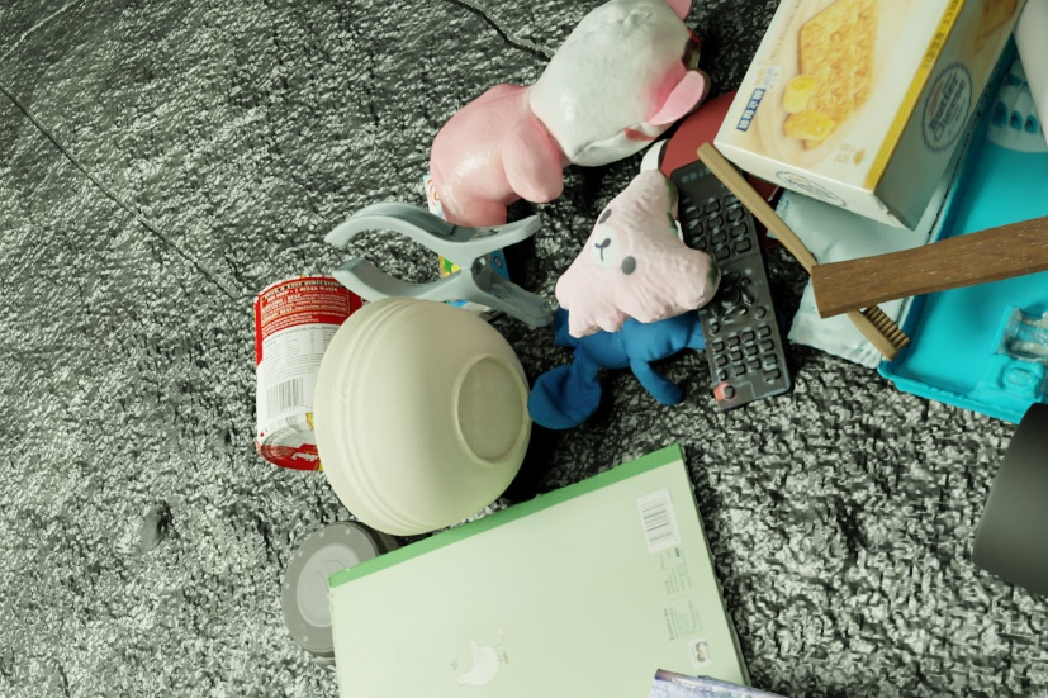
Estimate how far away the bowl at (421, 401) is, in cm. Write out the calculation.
Endpoints: (421, 299), (421, 534)
Real size ~ 14.4 cm
Apparent size = 534 - 299 = 235 px
Focal length ~ 1160 px
Depth = focal length * real size / apparent size = 1160 * 14.4 / 235 = 71.1 cm
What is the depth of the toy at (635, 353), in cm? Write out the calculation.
Endpoints: (530, 392), (683, 392)
Real size ~ 9.3 cm
Apparent size = 683 - 530 = 153 px
Depth = focal length * real size / apparent size = 1160 * 9.3 / 153 = 70.5 cm
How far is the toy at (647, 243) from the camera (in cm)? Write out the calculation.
Endpoints: (569, 334), (712, 259)
Real size ~ 9.2 cm
Apparent size = sqrt((712 - 569)**2 + (334 - 259)**2) = 161 px
Depth = focal length * real size / apparent size = 1160 * 9.2 / 161 = 66.3 cm
